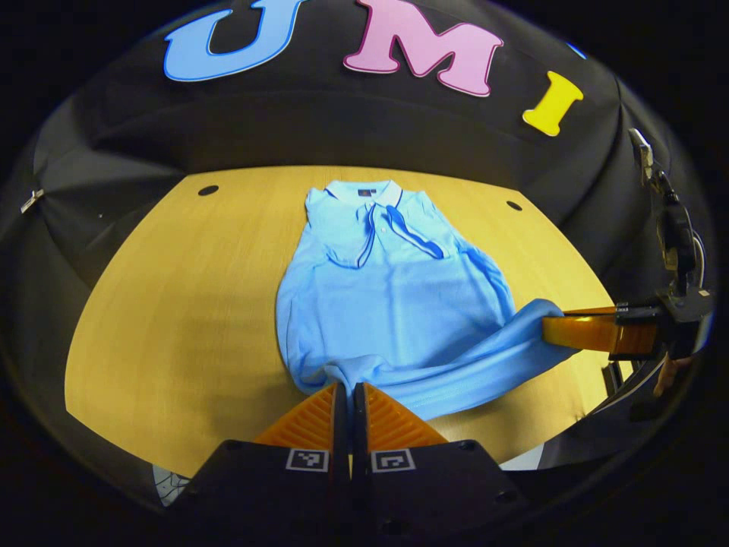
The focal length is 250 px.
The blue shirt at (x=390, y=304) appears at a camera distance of 0.297 meters.
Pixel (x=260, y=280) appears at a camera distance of 0.302 meters.
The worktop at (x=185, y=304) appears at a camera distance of 0.255 meters.
